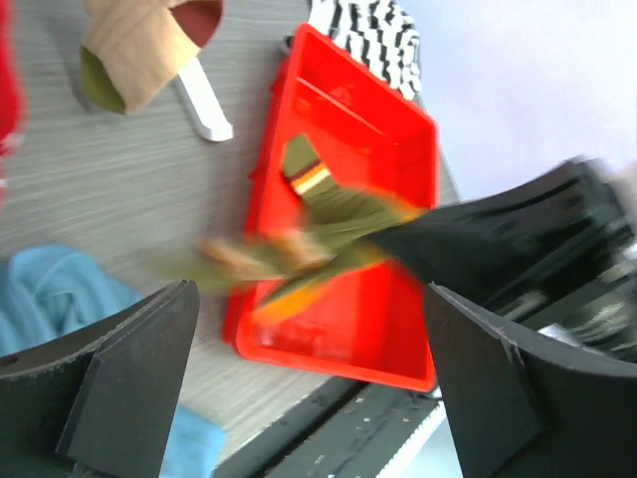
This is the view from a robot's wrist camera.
Q: What's the distance to the point at (91, 453) from the camera position? (Unit: cm) A rough figure will do. Answer in a sentence.
A: That's 8cm.
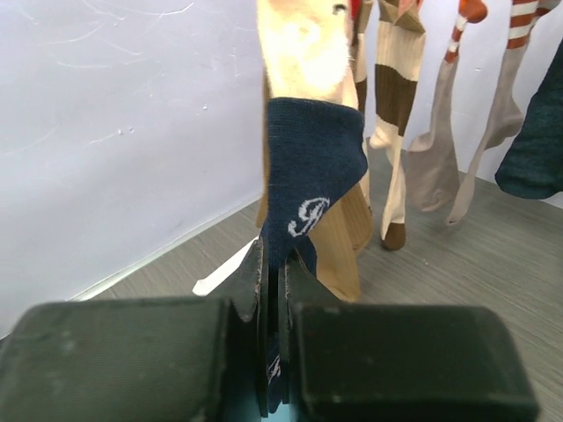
Q: What's the distance to the point at (543, 127) from the camera position? (Unit: cm) A rough figure will do. Answer in a sentence.
A: That's 37cm.
